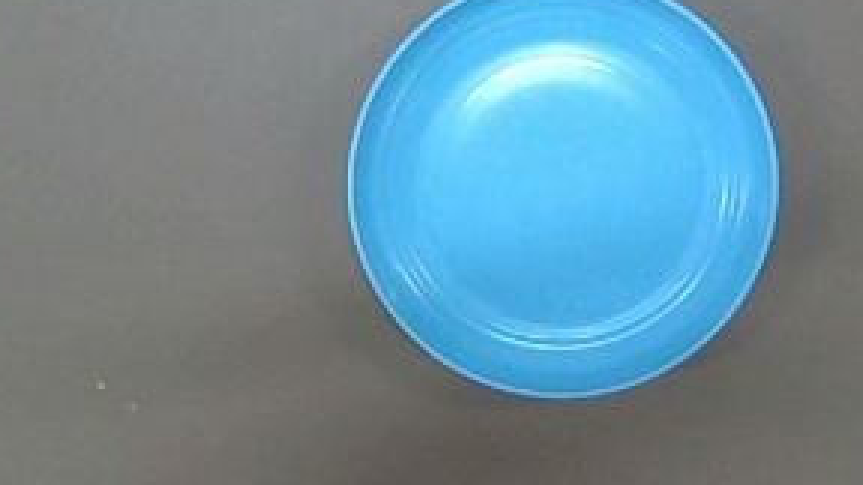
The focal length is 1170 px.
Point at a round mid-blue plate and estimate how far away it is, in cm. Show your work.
Location: (561, 187)
Endpoints: (349, 184), (777, 184)
Size in the image = 777 − 349 = 428 px
Real size ≈ 19.7 cm
Distance from the camera = focal length × real size ÷ size in the image = 1170 × 19.7 ÷ 428 = 53.9 cm
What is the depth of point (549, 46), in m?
0.543
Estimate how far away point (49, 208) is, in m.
0.555
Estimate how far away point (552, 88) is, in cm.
54.7
